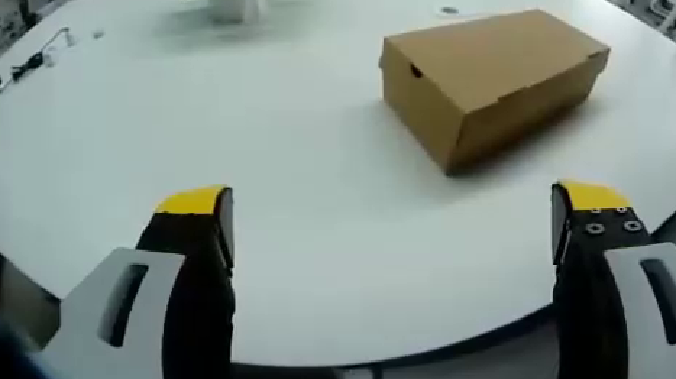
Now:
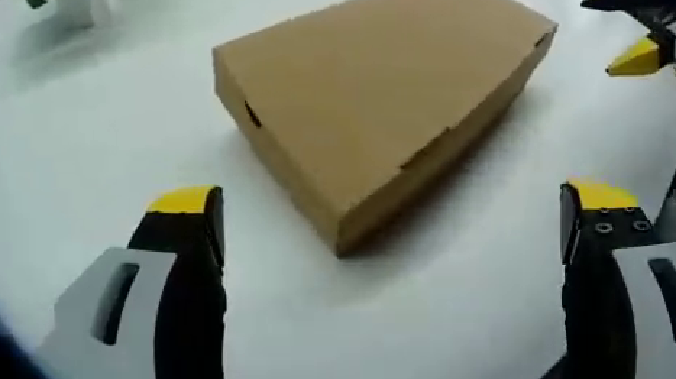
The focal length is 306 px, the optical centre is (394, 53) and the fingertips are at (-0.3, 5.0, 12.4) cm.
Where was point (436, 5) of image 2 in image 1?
[526, 29]
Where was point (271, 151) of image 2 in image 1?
[419, 95]
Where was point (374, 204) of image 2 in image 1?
[480, 126]
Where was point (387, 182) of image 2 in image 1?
[490, 104]
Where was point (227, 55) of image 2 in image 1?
[395, 42]
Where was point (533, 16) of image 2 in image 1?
[591, 41]
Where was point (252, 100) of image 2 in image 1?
[415, 63]
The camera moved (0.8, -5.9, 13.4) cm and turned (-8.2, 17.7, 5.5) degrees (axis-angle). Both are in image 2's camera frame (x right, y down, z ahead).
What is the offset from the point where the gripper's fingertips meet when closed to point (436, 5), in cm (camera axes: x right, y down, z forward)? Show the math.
Match in image 1: (526, 29)
Lens distortion: too large to triangulate
Estimated depth ≈ 29.0 cm
Right of the camera ≈ 4.0 cm
Down from the camera ≈ -4.7 cm
From the fingertips = (right, down, depth) - fingertips = (4.0, -4.7, 29.0) - (-0.3, 5.0, 12.4) = (4.3, -9.7, 16.6) cm
Is that point where the fingertips would close? no
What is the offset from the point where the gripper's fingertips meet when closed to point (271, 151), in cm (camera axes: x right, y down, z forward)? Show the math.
Match in image 1: (419, 95)
Lens distortion: too large to triangulate
Estimated depth ≈ 16.3 cm
Right of the camera ≈ -7.2 cm
Down from the camera ≈ 5.7 cm
From the fingertips = (right, down, depth) - fingertips = (-7.2, 5.7, 16.3) - (-0.3, 5.0, 12.4) = (-6.9, 0.7, 3.9) cm
Is that point where the fingertips would close? no
